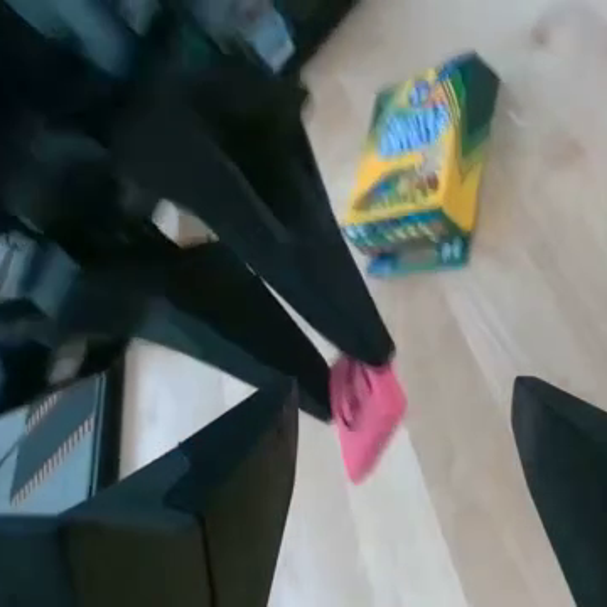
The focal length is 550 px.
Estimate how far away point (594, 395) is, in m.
0.207
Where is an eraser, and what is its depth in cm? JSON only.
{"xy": [366, 415], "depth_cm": 12.3}
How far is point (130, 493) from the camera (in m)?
0.063
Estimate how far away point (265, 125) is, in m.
0.139
